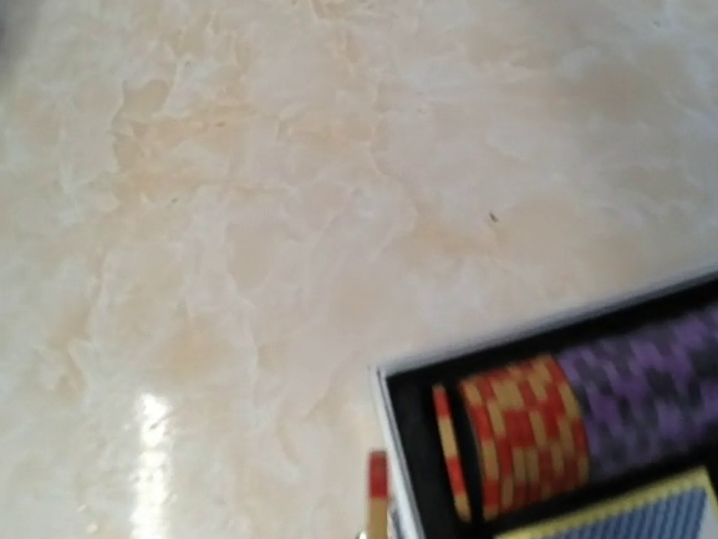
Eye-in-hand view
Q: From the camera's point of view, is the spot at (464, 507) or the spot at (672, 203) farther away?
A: The spot at (672, 203).
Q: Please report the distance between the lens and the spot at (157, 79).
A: 30.4 centimeters.
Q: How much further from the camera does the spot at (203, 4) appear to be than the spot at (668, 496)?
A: 16.8 centimeters.
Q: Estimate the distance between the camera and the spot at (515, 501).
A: 16.0 centimeters.
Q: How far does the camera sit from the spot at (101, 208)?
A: 26.9 centimeters.
